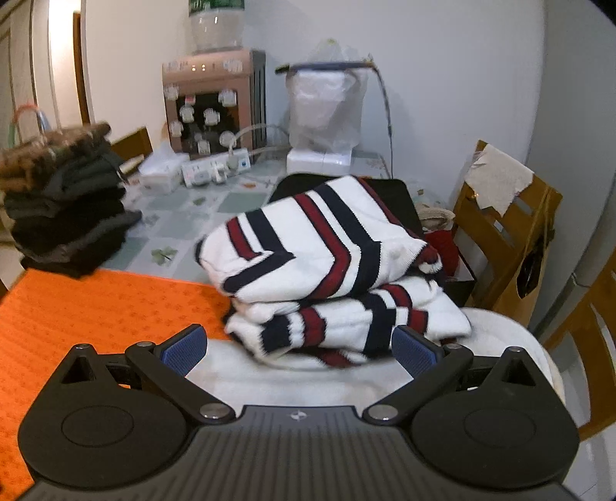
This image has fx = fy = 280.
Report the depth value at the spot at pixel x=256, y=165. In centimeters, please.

It's roughly 79.6 cm from the lens.

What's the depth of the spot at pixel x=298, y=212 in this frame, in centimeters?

It's about 30.7 cm away.

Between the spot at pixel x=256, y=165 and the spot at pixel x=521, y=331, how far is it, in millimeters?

762 mm or so.

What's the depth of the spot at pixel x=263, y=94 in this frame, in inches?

The camera is 31.1 in from the spot at pixel x=263, y=94.

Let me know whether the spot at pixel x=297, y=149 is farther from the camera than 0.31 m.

Yes

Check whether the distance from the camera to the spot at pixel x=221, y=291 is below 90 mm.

No

